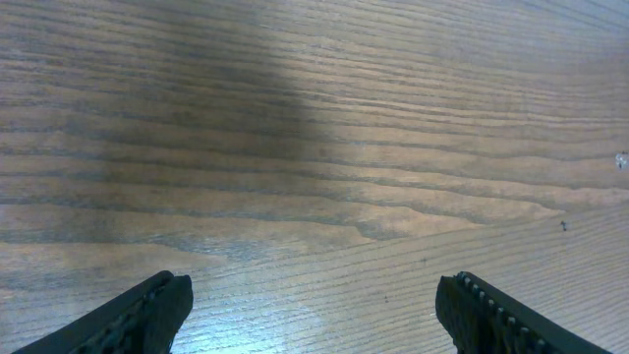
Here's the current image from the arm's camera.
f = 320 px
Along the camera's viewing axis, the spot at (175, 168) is 163 mm out.
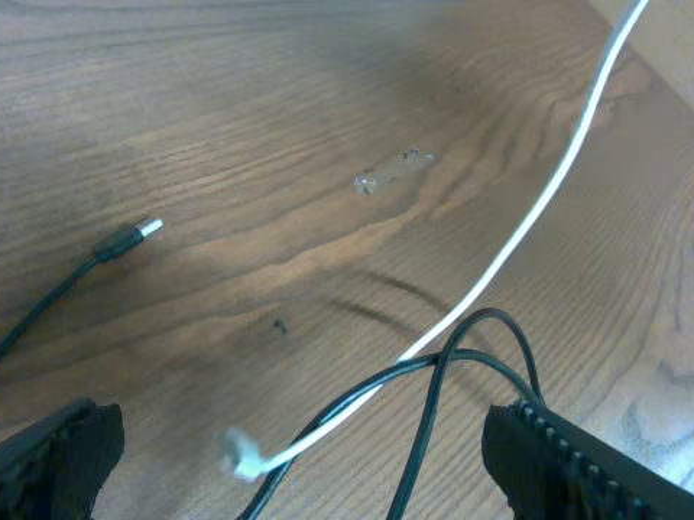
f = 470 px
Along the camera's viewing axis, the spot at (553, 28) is 576 mm out.
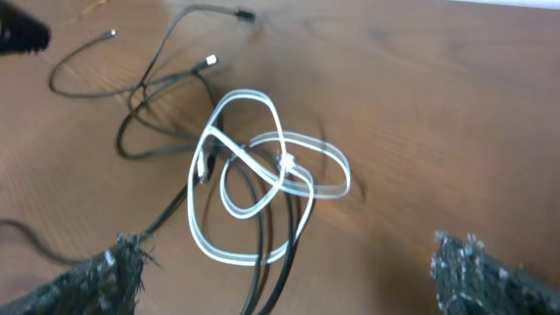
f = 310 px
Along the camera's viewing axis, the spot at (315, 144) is 306 mm out.
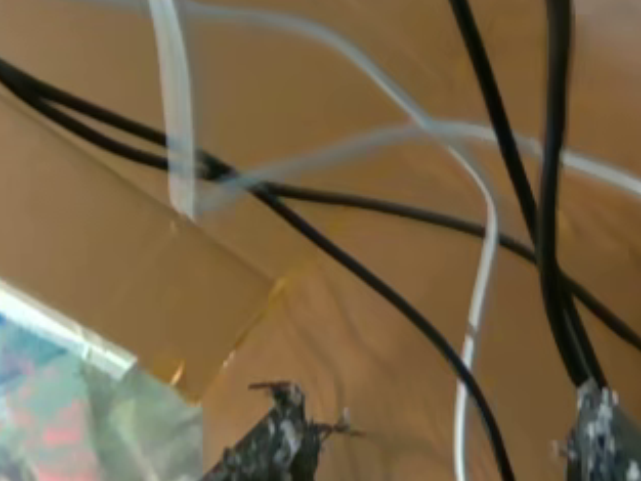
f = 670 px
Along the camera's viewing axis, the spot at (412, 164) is 867 mm out.
